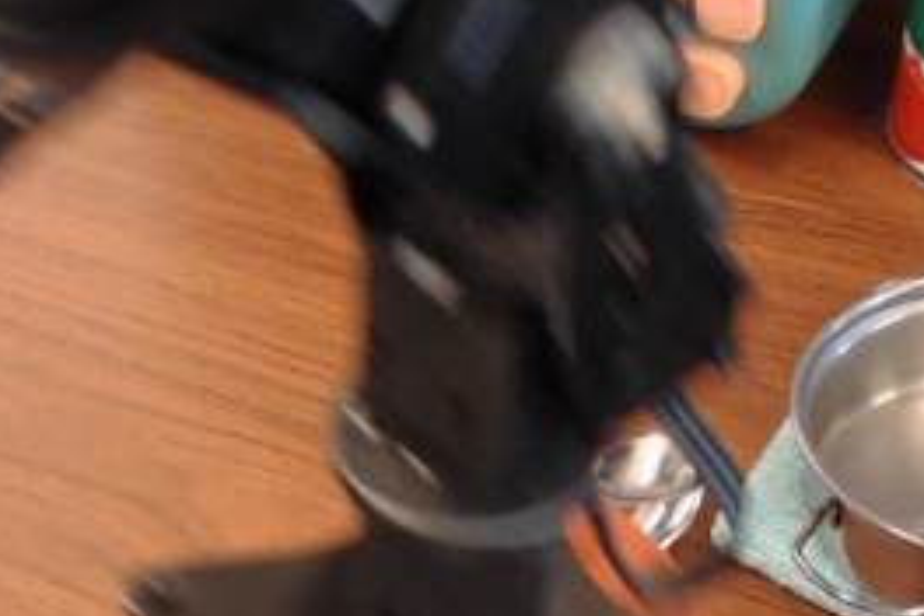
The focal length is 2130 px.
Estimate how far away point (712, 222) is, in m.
0.292
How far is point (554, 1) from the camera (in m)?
0.224
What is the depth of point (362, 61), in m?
0.219
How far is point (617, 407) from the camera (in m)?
0.284
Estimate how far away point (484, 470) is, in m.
0.287
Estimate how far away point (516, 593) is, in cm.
31.0
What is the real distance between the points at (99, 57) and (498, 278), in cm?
9.9
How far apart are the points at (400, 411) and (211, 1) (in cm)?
12.0
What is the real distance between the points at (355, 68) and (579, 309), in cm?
5.2
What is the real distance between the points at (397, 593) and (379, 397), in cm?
3.2
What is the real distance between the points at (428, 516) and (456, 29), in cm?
8.9
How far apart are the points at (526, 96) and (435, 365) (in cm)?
6.0
